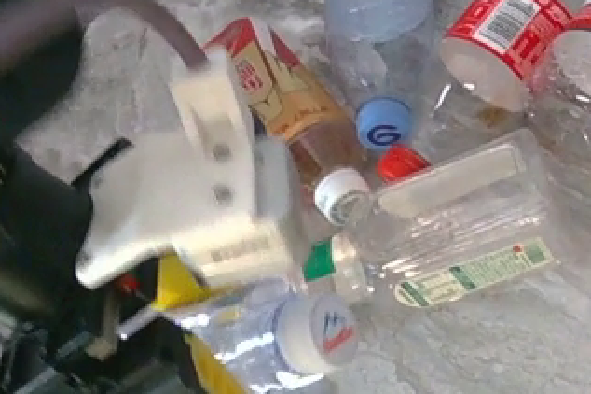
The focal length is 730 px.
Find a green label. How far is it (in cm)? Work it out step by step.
Pixel: (498, 267)
Opposite edges: (400, 300), (549, 251)
Apparent span = √((549 - 400)² + (300 - 251)²) = 157 px
Physical span ≈ 7.6 cm
Depth = focal length × physical span / apparent span = 730 × 7.6 / 157 = 35.3 cm
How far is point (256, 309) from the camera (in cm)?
30.1
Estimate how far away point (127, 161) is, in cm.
25.7
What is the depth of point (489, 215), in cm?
35.2
